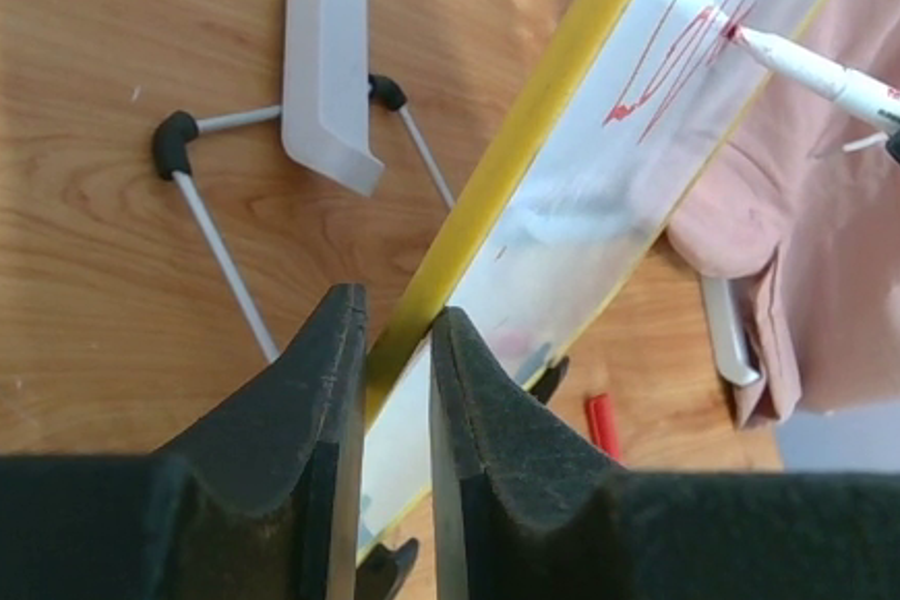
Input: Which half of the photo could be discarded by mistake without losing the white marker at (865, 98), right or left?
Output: left
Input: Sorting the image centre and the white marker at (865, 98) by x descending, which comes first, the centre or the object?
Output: the object
